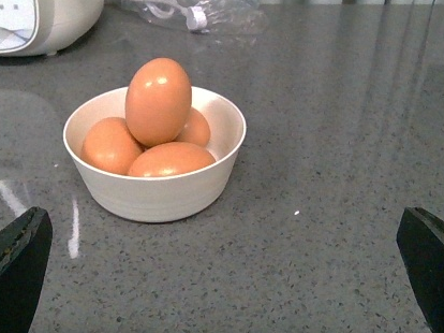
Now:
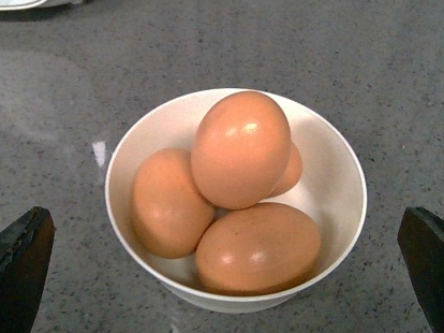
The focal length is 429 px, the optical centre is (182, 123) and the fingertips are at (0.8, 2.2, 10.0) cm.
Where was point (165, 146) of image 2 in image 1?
[109, 116]
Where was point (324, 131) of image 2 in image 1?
[224, 105]
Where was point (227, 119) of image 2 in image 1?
[146, 76]
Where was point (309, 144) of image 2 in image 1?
[215, 117]
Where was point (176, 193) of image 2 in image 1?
[114, 136]
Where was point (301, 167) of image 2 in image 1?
[209, 133]
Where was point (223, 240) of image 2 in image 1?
[145, 156]
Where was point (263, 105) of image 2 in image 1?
[170, 68]
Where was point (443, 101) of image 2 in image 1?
[325, 110]
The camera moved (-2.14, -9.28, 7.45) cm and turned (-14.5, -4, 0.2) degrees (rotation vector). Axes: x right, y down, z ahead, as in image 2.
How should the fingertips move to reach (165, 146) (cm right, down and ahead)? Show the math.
Same point in image 1: (109, 116)
Lens distortion: small
Corrected for the turn = (109, 116) rotated by (14.5, 4, -0.2) degrees = (137, 5)
Disparity in y = 5 − 146 = -141 px
Pixels from centre = 5 − 123 = -118 px
Depth = (focal length × move down − pixels from centre × move ahead) / disparity = (429 × (-9.28) − (-118) × 7.45) / (-141) = (-3981.12 − (-879.1)) / (-141) = -3102.02 / (-141) = 22.0 cm
Right of the camera = (x − centre x) × depth / focal length = (165 − 182) × 22.0 / 429 = -0.9 cm
Down from the camera = (y − centre y) × depth / focal length = (146 − 123) × 22.0 / 429 = 1.2 cm
Offset = (right, down, depth) − fingertips = (-0.9, 1.2, 22.0) − (0.8, 2.2, 10.0) = (-1.7, -1.0, 12.0) cm
Between the fingers? no
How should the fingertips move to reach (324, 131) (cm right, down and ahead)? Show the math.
Same point in image 1: (224, 105)
Lens distortion: small
Corrected for the turn = (224, 105) rotated by (14.5, 4, -0.2) degrees = (257, -8)
Disparity in y = -8 − 131 = -139 px
Pixels from centre = -8 − 123 = -131 px
Depth = (focal length × move down − pixels from centre × move ahead) / disparity = (429 × (-9.28) − (-131) × 7.45) / (-139) = (-3981.12 − (-975.95)) / (-139) = -3005.17 / (-139) = 21.6 cm
Right of the camera = (x − centre x) × depth / focal length = (324 − 182) × 21.6 / 429 = 7.1 cm
Down from the camera = (y − centre y) × depth / focal length = (131 − 123) × 21.6 / 429 = 0.4 cm
Offset = (right, down, depth) − fingertips = (7.1, 0.4, 21.6) − (0.8, 2.2, 10.0) = (6.3, -1.8, 11.6) cm
Between the fingers? no
